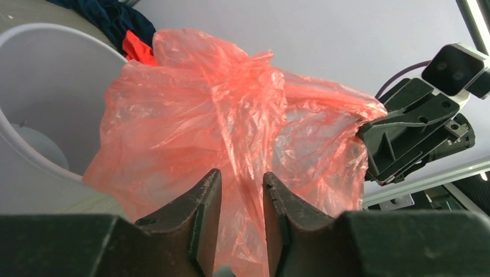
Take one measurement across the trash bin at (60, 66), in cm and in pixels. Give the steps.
Actual size ≈ 26.1 cm
Edge pixels: (62, 26), (62, 206)
Size in the image = 206 − 26 = 180 px
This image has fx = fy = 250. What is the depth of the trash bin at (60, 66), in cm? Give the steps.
Distance from the camera = focal length × actual size ÷ size in the image = 250 × 26.1 ÷ 180 = 36.2 cm
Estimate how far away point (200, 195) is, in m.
0.10
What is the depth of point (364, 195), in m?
0.84
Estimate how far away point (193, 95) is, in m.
0.17
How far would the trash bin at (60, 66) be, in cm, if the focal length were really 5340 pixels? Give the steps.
Distance from the camera = focal length × actual size ÷ size in the image = 5340 × 26.1 ÷ 180 = 774.3 cm
